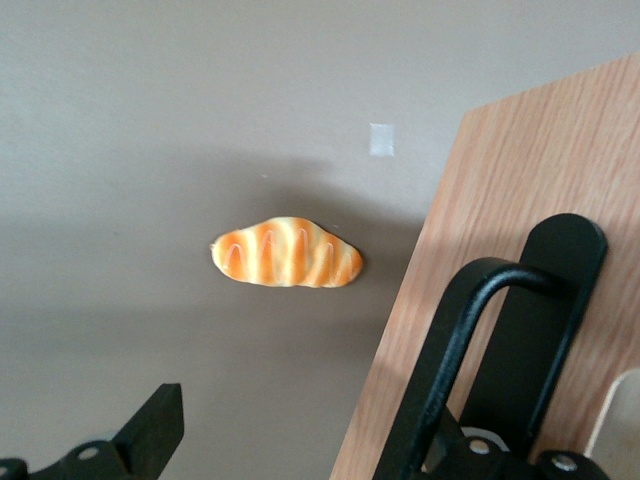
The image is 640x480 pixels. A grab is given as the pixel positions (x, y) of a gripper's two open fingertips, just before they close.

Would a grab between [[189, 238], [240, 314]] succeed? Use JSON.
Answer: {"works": false, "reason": "slips"}

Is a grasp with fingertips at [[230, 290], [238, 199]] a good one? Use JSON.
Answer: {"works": false, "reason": "off_balance"}

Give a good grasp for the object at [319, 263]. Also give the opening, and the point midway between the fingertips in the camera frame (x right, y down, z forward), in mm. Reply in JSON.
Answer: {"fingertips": [[285, 293], [294, 205]], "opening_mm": 82, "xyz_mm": [-31, 4, 359]}

